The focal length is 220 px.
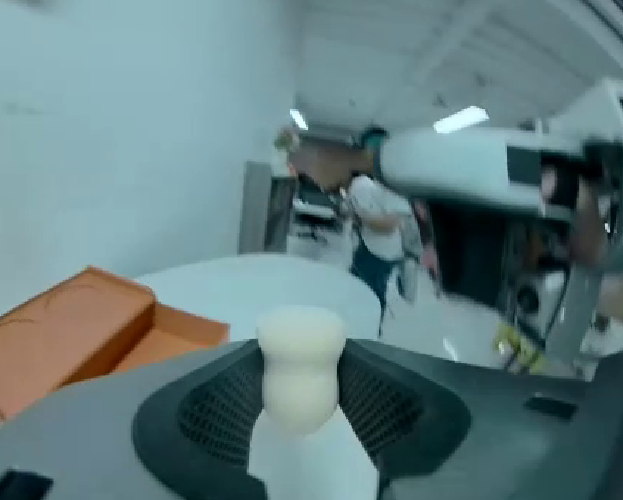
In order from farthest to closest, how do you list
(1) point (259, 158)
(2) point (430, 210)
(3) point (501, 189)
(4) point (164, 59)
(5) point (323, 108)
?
(5) point (323, 108), (1) point (259, 158), (4) point (164, 59), (2) point (430, 210), (3) point (501, 189)

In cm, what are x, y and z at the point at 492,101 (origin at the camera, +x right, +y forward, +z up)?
(245.7, 215.1, 192.7)

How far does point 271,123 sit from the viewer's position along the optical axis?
4.172 feet

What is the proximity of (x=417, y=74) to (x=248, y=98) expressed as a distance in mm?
2375

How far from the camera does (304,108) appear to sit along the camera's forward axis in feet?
12.405

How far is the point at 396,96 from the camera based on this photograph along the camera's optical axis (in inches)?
113.25

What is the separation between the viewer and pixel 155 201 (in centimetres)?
47.8

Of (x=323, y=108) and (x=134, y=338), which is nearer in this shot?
(x=134, y=338)

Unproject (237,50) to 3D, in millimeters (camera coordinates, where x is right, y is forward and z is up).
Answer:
(-269, 624, 741)

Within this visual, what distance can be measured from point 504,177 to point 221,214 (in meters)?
0.935

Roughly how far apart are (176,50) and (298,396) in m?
0.684

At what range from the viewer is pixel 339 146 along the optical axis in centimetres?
405.1

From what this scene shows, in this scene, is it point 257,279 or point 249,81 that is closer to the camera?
point 257,279

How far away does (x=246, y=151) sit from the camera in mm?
987

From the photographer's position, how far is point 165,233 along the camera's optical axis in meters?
0.548

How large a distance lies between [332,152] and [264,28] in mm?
3491

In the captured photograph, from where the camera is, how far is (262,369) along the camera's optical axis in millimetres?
95

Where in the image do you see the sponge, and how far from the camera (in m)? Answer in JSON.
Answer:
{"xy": [301, 365], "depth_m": 0.089}
